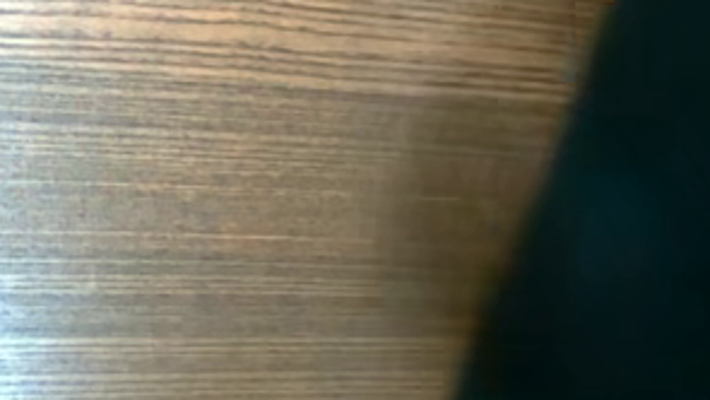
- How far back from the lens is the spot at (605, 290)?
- 0.257 meters
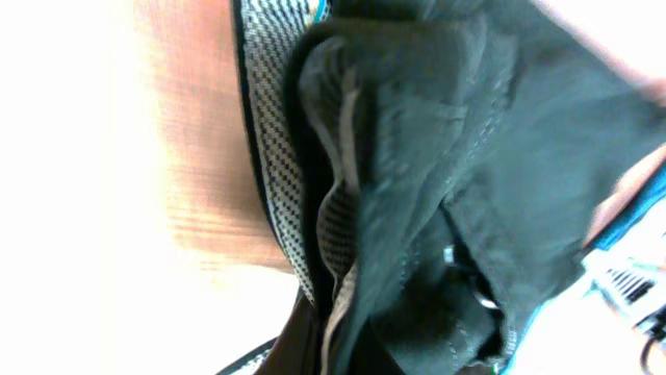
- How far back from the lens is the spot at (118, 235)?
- 0.145 meters
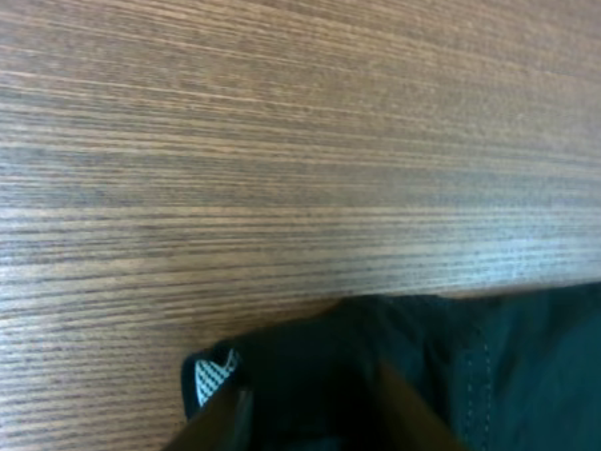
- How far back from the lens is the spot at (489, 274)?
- 0.164 meters
